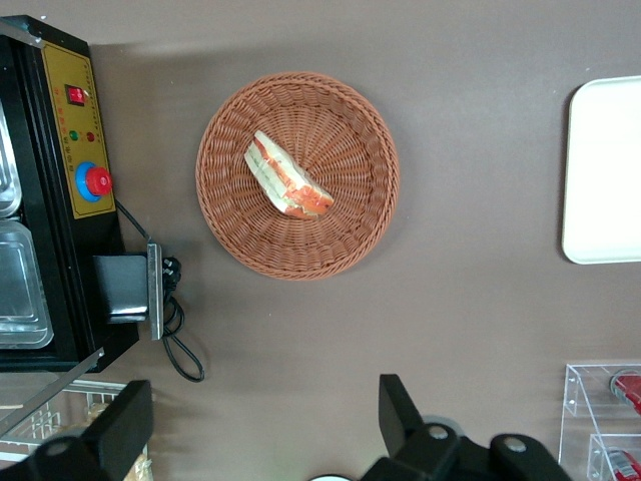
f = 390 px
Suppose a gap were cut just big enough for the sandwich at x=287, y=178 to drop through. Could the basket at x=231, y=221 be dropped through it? no
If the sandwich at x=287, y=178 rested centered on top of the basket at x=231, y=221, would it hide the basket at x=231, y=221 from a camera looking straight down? no
